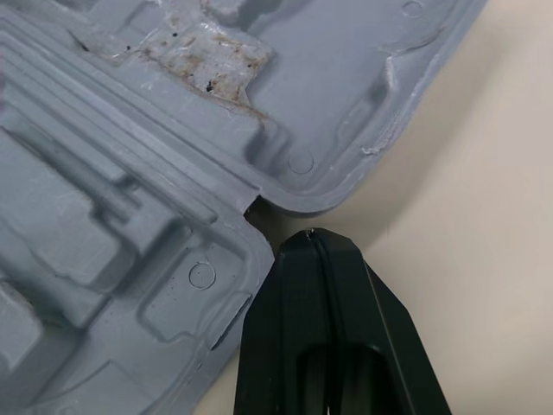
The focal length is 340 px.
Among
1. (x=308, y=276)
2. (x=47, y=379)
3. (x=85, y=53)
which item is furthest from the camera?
(x=85, y=53)

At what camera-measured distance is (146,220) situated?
0.09 m

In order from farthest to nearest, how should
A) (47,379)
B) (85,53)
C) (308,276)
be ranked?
(85,53), (47,379), (308,276)

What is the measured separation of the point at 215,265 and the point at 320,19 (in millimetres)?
93

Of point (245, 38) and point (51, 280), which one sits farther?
point (245, 38)

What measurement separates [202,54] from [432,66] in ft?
0.24

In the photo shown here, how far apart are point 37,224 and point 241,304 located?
0.195 ft

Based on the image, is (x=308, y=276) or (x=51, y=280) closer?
(x=308, y=276)

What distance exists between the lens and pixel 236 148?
95 millimetres

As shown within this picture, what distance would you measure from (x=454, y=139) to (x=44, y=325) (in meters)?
0.14

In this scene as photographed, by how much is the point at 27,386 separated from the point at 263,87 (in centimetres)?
10.7

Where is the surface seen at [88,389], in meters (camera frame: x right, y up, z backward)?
(-0.053, -0.051, -0.094)

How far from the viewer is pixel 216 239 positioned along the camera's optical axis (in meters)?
0.10

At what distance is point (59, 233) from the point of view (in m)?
0.09

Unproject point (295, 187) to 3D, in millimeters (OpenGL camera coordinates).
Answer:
(5, 6, -96)

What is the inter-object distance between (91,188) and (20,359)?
4.6cm

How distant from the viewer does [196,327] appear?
94 millimetres

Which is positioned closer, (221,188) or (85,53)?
(221,188)

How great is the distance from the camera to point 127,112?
3.96 inches

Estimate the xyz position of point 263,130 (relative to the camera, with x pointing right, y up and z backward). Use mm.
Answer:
(-4, 22, -98)

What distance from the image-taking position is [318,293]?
6.5 cm

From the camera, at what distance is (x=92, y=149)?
0.10 m

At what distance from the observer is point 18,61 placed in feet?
0.35
